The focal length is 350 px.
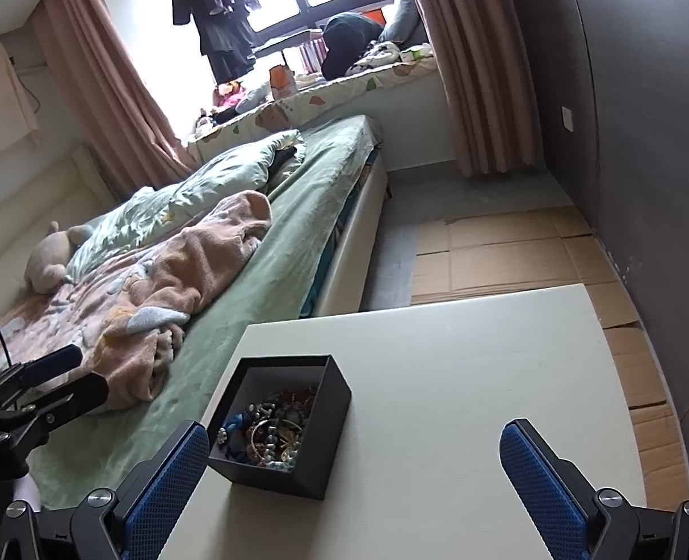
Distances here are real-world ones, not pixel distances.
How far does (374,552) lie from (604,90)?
1.116 m

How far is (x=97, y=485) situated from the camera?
1.079 feet

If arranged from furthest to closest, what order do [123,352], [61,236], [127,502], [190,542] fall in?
[61,236] → [123,352] → [190,542] → [127,502]

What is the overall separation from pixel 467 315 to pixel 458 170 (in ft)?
5.071

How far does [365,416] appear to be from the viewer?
1.009ft

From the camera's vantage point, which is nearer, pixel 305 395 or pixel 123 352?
pixel 305 395

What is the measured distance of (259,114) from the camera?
5.702 feet

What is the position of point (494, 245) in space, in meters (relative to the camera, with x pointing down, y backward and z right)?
(-0.137, -1.184, 0.537)

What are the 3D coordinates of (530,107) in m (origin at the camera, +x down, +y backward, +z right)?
(-0.841, -1.330, 0.853)

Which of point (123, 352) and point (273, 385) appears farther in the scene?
point (123, 352)

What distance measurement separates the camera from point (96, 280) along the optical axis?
88.1 cm

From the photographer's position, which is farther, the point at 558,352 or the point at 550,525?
the point at 558,352

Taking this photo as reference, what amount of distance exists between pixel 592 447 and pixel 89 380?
0.337 meters

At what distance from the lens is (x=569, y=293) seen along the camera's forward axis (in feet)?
1.062

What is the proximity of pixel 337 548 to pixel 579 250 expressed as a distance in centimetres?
117.3

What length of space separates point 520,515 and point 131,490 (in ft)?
0.801

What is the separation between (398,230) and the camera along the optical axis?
4.860 feet

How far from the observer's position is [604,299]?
2.638 ft

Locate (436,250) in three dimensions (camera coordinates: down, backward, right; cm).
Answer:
(-11.6, -127.7, 34.3)

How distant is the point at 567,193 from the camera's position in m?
1.269

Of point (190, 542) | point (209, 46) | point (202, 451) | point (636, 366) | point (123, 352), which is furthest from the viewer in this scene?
point (209, 46)

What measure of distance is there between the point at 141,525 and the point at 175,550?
29.1 cm

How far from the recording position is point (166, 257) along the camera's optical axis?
0.620 metres
